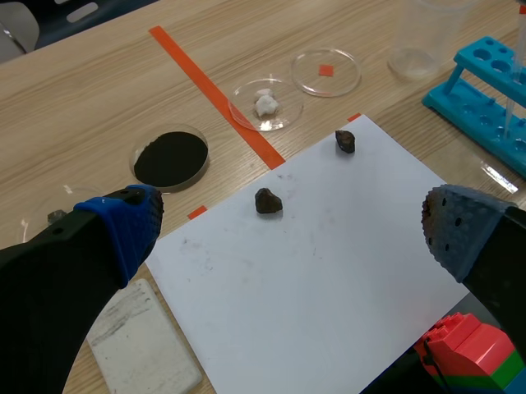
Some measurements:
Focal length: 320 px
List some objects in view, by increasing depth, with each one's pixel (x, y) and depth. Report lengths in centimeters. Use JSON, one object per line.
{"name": "red toy block", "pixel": [460, 345], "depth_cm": 22.7}
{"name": "white paper sheet", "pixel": [318, 274], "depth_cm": 30.2}
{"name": "dark brown rock", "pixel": [266, 202], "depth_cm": 32.5}
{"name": "clear petri dish", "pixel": [55, 203], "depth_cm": 34.8}
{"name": "dark brown rock", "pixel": [345, 140], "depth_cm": 35.6}
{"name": "petri dish with black powder", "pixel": [172, 158], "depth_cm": 36.9}
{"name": "blue test tube rack", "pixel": [477, 115], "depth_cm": 37.5}
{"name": "clear plastic cup", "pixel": [427, 29], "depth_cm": 38.2}
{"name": "white rock", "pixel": [266, 105], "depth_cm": 39.4}
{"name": "white rock", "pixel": [260, 93], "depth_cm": 40.5}
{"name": "clear petri dish", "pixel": [242, 102], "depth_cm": 41.5}
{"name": "clear petri dish", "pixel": [320, 72], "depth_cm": 43.8}
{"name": "red toy block", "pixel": [324, 70], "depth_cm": 44.1}

